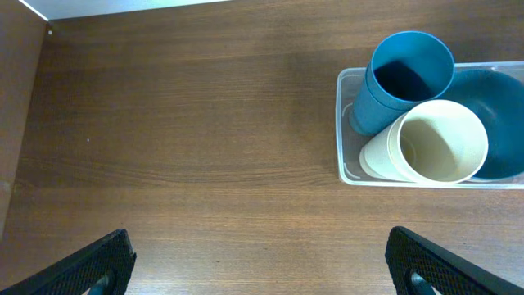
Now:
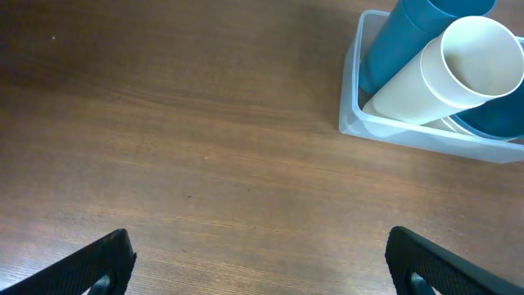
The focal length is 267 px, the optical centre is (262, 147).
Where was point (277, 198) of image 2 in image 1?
[292, 252]
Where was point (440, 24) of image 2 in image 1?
[401, 105]
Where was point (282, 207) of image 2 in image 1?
[298, 260]
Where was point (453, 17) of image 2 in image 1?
[412, 102]
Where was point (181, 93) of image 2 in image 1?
[195, 169]
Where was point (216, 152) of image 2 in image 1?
[233, 218]
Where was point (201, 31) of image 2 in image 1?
[201, 105]
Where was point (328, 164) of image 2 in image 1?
[334, 213]
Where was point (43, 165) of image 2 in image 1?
hidden
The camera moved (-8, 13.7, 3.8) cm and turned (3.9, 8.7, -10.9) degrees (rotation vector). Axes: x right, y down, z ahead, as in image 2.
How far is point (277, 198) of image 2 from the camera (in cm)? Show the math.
Match in image 1: (292, 252)
Lens distortion: small
With the camera's turn undone = (292, 252) rotated by (-3.9, -8.7, 10.9) degrees = (229, 274)
Parallax in y = 274 − 198 = 76 px
Pixels from centre = 274 − 147 = 127 px
Depth = (focal length × move down − pixels from centre × move ahead) / parallax = (267 × 13.7 − 127 × 3.8) / 76 = (3657.9 − 482.6) / 76 = 3175.3 / 76 = 41.8 cm
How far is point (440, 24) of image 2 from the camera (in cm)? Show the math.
Match in image 1: (401, 105)
Lens distortion: small
With the camera's turn undone = (401, 105) rotated by (-3.9, -8.7, 10.9) degrees = (356, 147)
Parallax in y = 147 − 24 = 123 px
Pixels from centre = 147 − 147 = 0 px
Depth = (focal length × move down − pixels from centre × move ahead) / parallax = (267 × 13.7 − 0 × 3.8) / 123 = (3657.9 − 0) / 123 = 3657.9 / 123 = 29.7 cm
